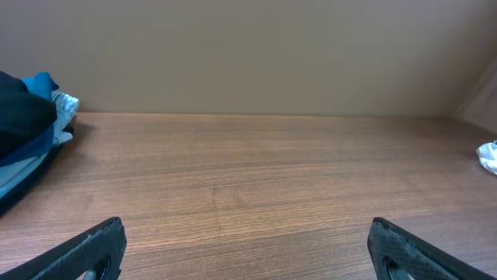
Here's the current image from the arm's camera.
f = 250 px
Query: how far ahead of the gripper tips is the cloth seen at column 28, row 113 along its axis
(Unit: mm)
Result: 234 mm
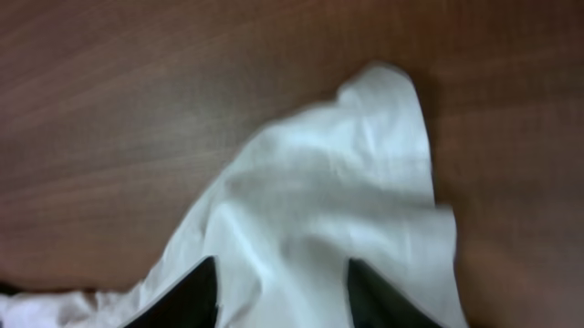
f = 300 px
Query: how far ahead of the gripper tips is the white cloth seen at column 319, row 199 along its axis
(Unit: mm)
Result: 62 mm
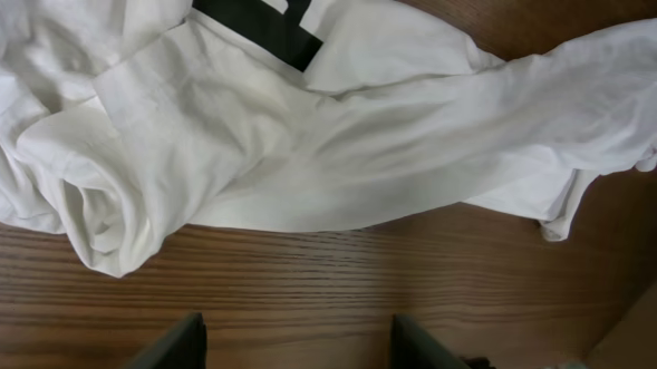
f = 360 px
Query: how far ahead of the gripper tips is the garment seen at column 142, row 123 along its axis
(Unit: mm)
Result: 86 mm
